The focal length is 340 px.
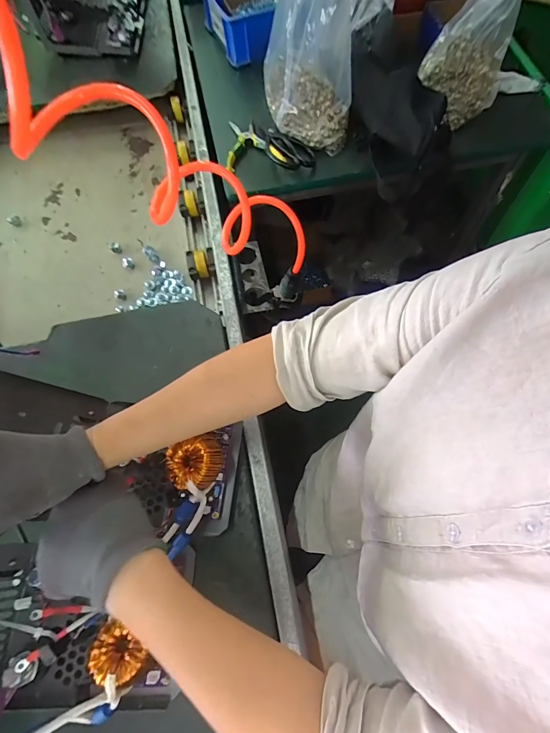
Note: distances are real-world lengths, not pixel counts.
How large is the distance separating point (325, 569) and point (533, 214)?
3.168 feet

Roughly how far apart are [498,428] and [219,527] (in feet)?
1.067

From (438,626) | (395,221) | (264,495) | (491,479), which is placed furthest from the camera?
(395,221)

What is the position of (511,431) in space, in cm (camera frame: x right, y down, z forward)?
(15.2, 4.3, 20.6)

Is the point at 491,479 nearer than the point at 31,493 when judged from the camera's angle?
Yes

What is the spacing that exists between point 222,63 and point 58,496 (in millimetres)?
885

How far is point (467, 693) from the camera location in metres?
0.205

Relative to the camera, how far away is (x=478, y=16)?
56.9 centimetres

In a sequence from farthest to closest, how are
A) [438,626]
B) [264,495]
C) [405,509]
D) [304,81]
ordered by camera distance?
[304,81]
[264,495]
[405,509]
[438,626]

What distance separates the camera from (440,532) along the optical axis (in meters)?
0.267

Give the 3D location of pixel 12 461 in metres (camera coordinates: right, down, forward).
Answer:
(-0.196, 0.073, 0.273)

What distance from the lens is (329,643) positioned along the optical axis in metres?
0.466

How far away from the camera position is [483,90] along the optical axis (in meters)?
0.684

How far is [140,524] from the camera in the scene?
0.300 m

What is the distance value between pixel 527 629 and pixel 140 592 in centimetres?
27.4

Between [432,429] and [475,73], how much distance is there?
0.794 meters

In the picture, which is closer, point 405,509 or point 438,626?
point 438,626

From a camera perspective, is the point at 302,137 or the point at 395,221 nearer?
the point at 302,137

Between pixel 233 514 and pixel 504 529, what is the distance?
303 mm

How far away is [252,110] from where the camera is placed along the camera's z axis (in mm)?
699

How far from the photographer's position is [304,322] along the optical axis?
349 millimetres

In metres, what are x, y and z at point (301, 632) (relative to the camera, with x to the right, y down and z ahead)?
(0.039, 0.370, 0.457)

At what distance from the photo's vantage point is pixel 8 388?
15.66 inches
